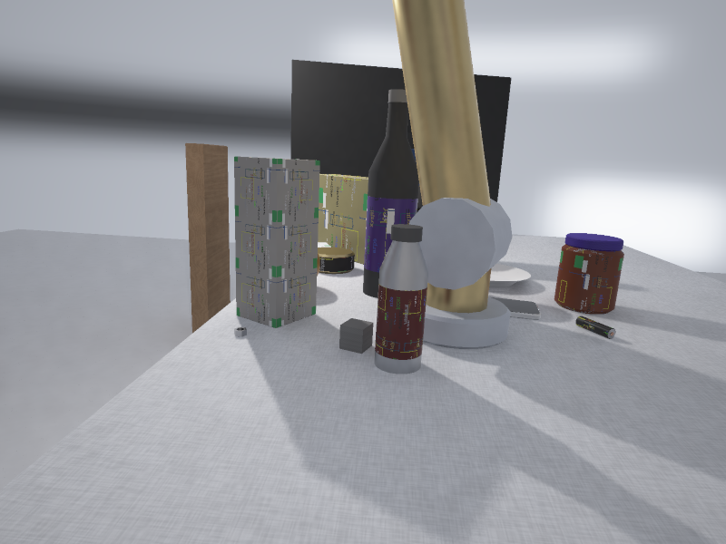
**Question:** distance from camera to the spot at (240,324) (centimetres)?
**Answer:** About 57.6 centimeters

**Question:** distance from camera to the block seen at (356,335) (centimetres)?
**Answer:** About 50.3 centimeters

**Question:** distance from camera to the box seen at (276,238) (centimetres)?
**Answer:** About 54.1 centimeters

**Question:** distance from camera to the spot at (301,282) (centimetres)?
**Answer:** About 59.1 centimeters

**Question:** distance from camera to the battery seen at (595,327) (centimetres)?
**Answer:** About 59.8 centimeters

